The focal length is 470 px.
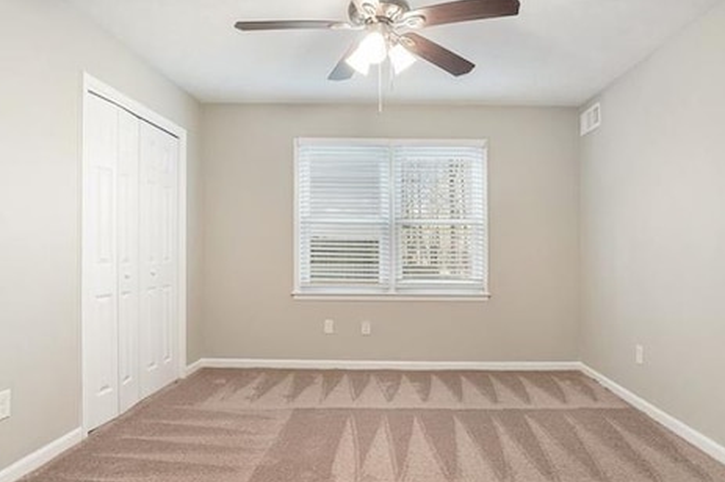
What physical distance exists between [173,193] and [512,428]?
324 cm

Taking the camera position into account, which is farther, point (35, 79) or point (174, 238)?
point (174, 238)

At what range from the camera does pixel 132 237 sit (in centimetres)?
349

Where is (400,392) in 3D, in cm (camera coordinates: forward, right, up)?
(366, 30, -120)

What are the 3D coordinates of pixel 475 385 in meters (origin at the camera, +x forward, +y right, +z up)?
(3.82, 0.95, -1.21)

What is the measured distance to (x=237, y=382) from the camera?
4.00 meters

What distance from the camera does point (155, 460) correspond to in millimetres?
2523

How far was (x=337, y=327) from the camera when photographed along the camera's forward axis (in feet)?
14.7

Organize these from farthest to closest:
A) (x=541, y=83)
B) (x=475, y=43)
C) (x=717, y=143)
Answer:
(x=541, y=83) → (x=475, y=43) → (x=717, y=143)

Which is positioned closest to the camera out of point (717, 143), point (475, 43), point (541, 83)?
point (717, 143)

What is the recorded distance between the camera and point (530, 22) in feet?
9.31

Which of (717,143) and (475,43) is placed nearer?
(717,143)

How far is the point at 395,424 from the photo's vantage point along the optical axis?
2949mm

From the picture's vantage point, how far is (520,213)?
14.5 feet

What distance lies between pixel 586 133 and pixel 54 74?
157 inches

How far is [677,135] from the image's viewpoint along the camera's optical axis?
2.82m

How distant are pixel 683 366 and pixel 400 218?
8.59ft

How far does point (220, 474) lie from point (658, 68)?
359cm

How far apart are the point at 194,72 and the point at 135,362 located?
2.23 metres

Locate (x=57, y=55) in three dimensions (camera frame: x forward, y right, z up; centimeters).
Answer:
(277, -163, 99)

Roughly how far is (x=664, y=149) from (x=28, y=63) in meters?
3.64

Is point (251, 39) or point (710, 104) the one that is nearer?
point (710, 104)

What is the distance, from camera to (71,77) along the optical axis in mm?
2879
